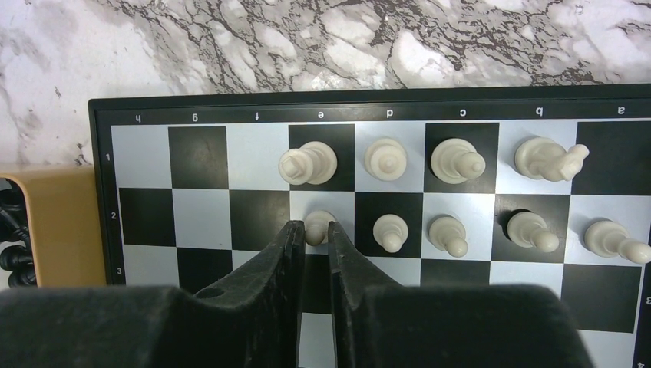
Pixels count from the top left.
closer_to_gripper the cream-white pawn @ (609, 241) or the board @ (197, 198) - The board.
